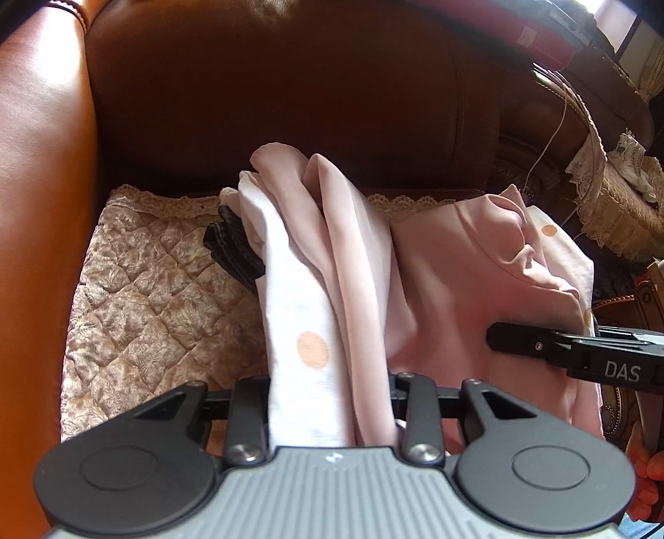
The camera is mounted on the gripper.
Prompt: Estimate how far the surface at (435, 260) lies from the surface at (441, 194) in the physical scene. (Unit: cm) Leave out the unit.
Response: 23.4

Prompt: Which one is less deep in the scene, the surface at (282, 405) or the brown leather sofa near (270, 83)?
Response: surface at (282, 405)

